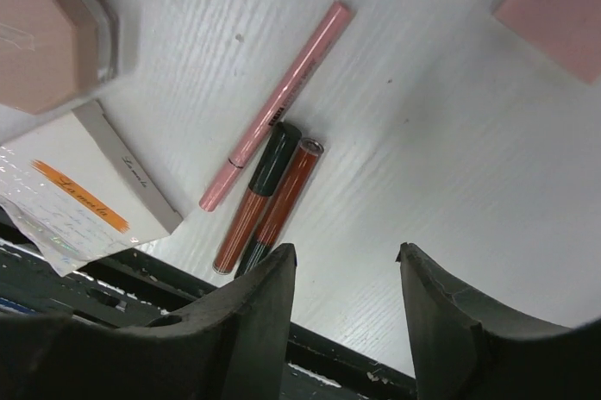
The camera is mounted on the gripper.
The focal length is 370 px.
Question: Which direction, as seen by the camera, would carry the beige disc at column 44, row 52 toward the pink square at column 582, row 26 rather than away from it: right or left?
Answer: right

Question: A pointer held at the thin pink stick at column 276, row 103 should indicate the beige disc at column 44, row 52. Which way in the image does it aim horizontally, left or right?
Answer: left

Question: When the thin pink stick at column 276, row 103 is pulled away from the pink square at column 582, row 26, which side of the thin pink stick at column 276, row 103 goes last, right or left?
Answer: right

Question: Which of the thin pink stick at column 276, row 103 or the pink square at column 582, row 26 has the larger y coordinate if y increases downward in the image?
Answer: the thin pink stick

